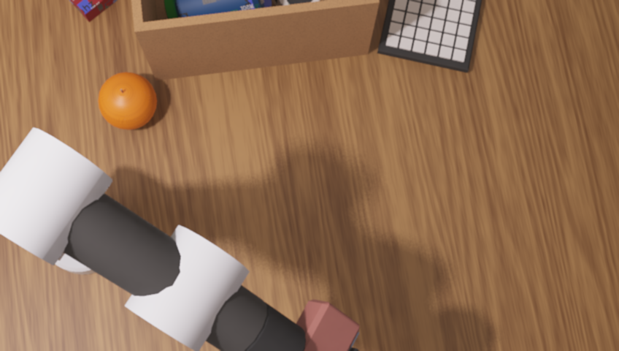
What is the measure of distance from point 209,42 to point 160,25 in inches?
3.11

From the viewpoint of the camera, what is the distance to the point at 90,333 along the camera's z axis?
1.121 meters

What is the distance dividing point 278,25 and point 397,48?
20.8cm

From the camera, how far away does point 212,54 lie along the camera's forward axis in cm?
114.3

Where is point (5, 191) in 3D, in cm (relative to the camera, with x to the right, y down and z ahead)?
(-23.9, 1.3, 67.8)

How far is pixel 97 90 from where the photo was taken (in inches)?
47.29

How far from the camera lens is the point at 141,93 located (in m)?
1.133

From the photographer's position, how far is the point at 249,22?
1060mm

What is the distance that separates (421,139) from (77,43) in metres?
0.503

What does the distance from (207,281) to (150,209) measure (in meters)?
0.439

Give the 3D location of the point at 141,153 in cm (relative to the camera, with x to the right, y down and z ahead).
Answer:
(-23.0, -3.1, 118.1)

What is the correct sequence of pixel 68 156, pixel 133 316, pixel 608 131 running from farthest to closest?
1. pixel 608 131
2. pixel 133 316
3. pixel 68 156

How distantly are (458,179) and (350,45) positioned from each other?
0.772 feet

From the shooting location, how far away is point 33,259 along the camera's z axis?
1143 millimetres

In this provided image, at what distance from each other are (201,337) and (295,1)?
59.6 centimetres

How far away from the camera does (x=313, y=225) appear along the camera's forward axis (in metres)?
1.161

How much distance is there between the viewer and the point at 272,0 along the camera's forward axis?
123.0 centimetres

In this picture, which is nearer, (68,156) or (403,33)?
(68,156)

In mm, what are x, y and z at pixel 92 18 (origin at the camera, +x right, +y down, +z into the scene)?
(-308, -222, 1222)

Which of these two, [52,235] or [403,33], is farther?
[403,33]

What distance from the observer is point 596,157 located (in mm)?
1192

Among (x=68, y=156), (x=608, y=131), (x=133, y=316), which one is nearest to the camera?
(x=68, y=156)

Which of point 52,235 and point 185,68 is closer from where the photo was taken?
point 52,235
